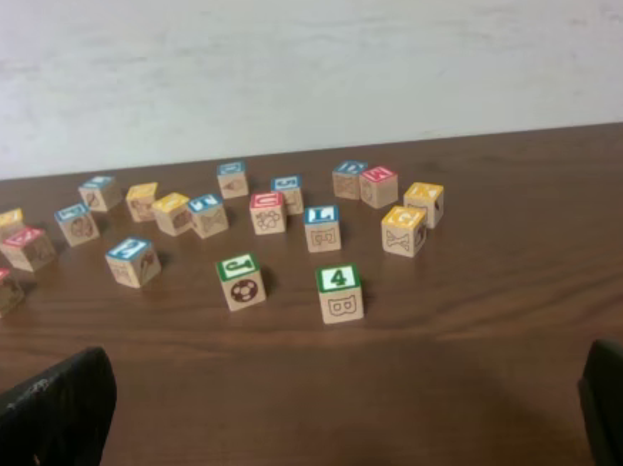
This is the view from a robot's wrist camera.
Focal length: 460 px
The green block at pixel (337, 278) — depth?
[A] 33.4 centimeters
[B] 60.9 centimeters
[A] 33.4 centimeters
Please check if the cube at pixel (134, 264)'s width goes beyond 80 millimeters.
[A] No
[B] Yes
[A] No
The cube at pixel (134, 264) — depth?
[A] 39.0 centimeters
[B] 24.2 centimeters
[A] 39.0 centimeters
